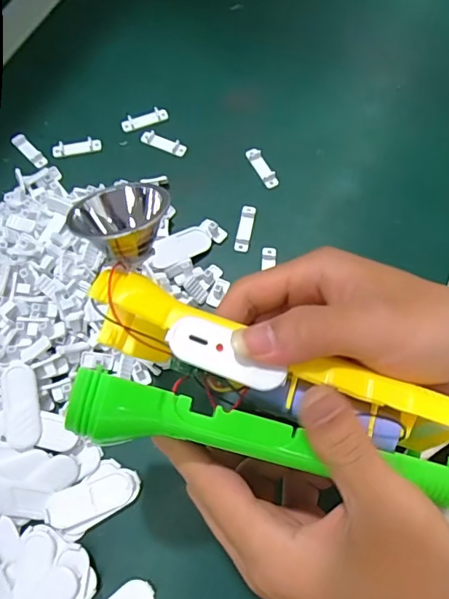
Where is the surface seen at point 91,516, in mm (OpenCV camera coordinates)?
(-75, 122, 277)

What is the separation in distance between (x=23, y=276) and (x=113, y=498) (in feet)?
0.485

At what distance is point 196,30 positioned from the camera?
0.436 metres

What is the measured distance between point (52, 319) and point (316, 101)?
0.271m

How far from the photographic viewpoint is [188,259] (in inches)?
13.21

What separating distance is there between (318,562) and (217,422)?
0.199ft

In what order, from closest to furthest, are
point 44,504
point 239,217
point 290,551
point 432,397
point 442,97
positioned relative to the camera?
point 290,551
point 432,397
point 44,504
point 239,217
point 442,97

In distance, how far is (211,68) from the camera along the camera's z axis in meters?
0.420

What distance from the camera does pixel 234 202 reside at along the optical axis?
359 millimetres

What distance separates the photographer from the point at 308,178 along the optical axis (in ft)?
1.216

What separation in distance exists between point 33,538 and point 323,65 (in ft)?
1.339

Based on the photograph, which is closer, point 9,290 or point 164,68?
point 9,290

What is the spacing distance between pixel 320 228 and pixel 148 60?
213 mm

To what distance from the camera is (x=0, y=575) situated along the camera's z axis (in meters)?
0.261

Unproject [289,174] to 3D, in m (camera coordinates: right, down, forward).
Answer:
(0.050, -0.095, 0.371)

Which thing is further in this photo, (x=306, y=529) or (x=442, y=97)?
(x=442, y=97)

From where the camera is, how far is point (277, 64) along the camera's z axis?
1.386 ft

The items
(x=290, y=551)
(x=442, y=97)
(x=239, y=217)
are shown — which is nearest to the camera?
(x=290, y=551)

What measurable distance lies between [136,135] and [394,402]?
0.947ft

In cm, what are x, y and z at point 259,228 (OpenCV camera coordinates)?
(2.5, -5.1, 35.1)

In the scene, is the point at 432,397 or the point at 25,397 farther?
the point at 25,397

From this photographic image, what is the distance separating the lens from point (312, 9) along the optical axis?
437 mm

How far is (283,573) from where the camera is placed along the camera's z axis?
178 mm
